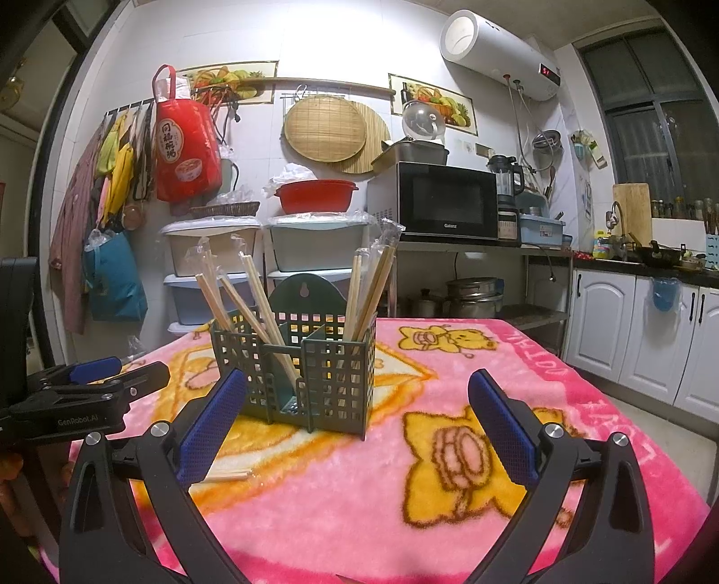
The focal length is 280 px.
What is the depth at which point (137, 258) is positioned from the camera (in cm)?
92.0

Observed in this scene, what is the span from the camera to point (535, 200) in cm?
125.3

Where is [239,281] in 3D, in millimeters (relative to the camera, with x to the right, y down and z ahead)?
(-363, -43, 800)

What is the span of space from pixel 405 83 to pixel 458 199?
2.902 feet

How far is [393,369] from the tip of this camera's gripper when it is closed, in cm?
31.1

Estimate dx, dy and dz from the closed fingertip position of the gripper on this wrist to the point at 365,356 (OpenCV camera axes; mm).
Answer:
(6, 18, 115)

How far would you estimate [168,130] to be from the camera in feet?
2.181

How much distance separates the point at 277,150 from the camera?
1.064 metres

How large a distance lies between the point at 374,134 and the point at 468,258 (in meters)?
0.817

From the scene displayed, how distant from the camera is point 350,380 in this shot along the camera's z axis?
0.252 m

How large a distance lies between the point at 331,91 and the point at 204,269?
1.291m

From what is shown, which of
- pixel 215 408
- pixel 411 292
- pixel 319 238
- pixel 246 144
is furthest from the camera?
pixel 411 292

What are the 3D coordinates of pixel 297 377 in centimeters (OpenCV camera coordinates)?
(-6.1, 8.4, 26.8)

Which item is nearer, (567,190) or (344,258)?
(344,258)

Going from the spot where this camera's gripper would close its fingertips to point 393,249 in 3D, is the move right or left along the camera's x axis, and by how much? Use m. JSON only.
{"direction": "right", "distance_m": 0.030}

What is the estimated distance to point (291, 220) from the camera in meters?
0.786

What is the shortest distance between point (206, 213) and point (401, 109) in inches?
43.27

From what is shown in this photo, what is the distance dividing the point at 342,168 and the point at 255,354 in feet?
3.540

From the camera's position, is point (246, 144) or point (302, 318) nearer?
point (302, 318)

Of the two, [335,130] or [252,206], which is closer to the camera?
[252,206]

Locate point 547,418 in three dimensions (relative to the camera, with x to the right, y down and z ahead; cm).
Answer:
(22.2, 14.4, 24.1)

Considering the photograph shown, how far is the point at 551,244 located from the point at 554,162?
77.9cm

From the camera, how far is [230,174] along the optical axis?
100.2cm

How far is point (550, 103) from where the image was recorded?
1.275m

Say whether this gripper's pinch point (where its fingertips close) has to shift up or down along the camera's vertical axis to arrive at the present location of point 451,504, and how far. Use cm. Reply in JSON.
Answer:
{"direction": "down", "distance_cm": 12.5}

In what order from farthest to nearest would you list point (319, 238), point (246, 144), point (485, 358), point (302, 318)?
point (246, 144)
point (319, 238)
point (485, 358)
point (302, 318)

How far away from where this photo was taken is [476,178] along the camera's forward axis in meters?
0.878
